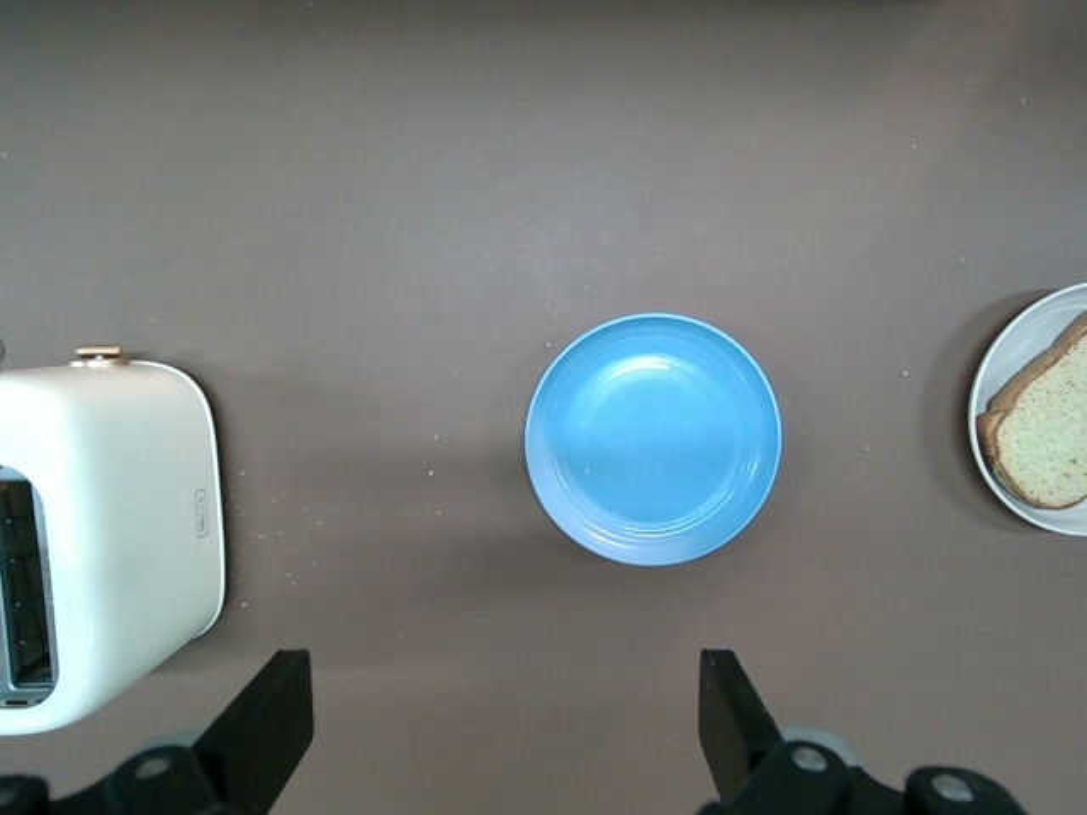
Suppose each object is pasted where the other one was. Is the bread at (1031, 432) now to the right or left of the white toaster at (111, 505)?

left

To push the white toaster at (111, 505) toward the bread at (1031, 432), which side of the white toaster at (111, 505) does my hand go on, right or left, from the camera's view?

left

